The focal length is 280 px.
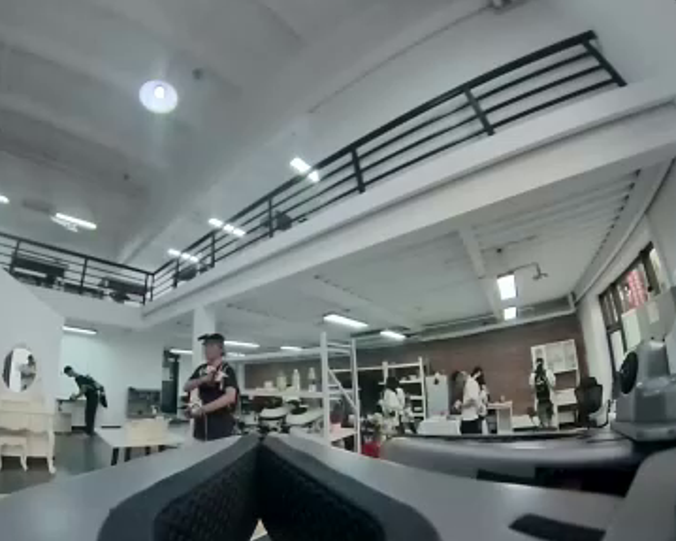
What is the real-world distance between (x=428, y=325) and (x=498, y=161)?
199.02 inches

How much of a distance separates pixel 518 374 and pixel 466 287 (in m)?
2.85

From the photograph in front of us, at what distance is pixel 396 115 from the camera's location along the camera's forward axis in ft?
11.96

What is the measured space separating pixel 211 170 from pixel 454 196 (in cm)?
409.5

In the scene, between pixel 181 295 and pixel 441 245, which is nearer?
pixel 441 245

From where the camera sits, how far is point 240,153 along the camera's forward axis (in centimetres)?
440.0

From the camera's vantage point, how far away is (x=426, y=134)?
2.92 metres

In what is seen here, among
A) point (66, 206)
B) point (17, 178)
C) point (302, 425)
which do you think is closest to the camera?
point (302, 425)

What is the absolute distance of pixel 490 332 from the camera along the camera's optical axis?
20.259 ft

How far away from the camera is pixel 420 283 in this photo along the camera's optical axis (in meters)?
4.32

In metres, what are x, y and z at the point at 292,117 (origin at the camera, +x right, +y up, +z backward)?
(-0.577, 2.281, -3.990)

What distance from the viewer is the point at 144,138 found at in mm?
3975

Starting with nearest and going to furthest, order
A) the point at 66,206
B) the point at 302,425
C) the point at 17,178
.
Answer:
1. the point at 302,425
2. the point at 17,178
3. the point at 66,206

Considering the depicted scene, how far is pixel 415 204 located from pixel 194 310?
10.548ft

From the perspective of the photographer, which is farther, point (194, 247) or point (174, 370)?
point (174, 370)

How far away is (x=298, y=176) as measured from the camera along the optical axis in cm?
360.0

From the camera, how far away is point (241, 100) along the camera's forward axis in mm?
4001

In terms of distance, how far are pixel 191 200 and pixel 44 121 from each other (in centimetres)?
301.5

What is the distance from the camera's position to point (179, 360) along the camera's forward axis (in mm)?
5628

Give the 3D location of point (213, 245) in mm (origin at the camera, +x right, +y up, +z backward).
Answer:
(-1904, 413, -4126)

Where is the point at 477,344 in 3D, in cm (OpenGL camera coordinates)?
(312.5, -154.5, -618.5)

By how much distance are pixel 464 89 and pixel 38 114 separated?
6005 mm

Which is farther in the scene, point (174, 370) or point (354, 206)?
point (174, 370)
